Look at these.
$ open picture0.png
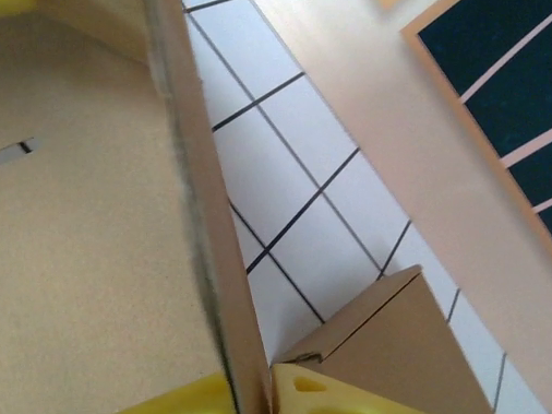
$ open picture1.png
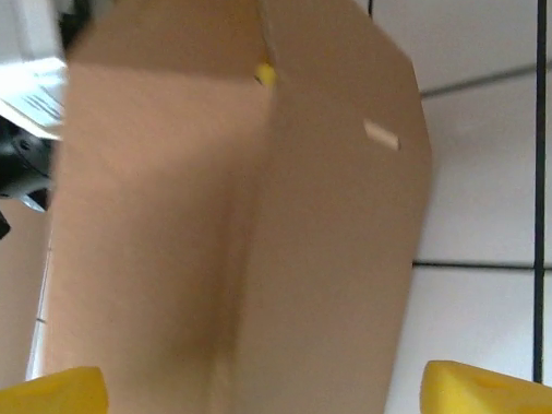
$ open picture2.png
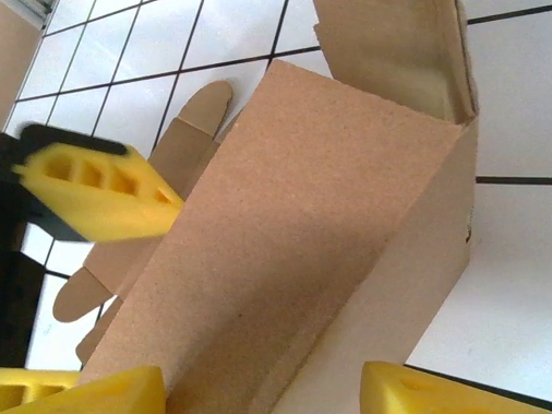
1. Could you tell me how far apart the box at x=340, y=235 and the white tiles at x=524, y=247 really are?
It comes to 15.7 cm.
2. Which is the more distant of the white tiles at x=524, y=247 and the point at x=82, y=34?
The point at x=82, y=34 lies farther out.
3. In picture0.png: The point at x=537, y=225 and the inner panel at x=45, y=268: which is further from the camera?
The point at x=537, y=225 lies farther out.
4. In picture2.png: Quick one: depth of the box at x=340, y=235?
8.6 cm, roughly.
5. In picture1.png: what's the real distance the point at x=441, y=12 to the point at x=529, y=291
My estimate is 16.9 cm.
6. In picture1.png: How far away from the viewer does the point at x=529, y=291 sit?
Approximately 20.6 cm.
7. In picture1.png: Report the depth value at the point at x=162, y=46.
10.4 cm.
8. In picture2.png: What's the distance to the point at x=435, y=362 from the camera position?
Roughly 20.4 cm from the viewpoint.
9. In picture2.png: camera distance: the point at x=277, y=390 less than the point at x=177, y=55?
Yes.
